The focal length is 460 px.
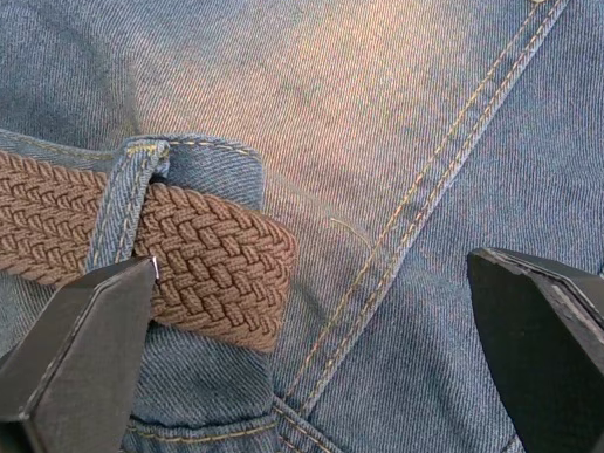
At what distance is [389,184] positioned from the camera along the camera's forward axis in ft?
0.47

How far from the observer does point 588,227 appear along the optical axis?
138 millimetres

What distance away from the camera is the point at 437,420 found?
0.12 meters

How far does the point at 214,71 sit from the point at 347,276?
0.261 ft

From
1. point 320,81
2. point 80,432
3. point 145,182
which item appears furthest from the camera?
point 320,81

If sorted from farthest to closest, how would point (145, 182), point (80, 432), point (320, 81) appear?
point (320, 81)
point (145, 182)
point (80, 432)

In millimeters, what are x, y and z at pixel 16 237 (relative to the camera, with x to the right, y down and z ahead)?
(-75, 3, 118)

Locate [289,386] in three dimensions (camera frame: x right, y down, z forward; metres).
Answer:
(-0.003, 0.044, 0.126)

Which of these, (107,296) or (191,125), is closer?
(107,296)

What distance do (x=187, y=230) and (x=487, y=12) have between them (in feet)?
0.42

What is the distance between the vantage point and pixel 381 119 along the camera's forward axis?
0.15m

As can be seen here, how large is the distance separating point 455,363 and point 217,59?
12.0 centimetres

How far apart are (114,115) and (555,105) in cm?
14.3

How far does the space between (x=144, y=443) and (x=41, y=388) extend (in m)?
0.06

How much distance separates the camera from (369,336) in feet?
0.43

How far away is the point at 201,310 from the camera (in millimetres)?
110

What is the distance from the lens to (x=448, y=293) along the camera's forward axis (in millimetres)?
135

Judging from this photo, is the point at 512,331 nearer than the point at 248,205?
Yes

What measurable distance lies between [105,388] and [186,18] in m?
0.13

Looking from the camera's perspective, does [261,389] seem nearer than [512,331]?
No

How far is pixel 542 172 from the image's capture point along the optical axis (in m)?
0.14

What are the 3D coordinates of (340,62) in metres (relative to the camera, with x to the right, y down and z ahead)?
(0.013, -0.055, 0.154)

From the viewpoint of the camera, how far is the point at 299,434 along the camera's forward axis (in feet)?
0.40
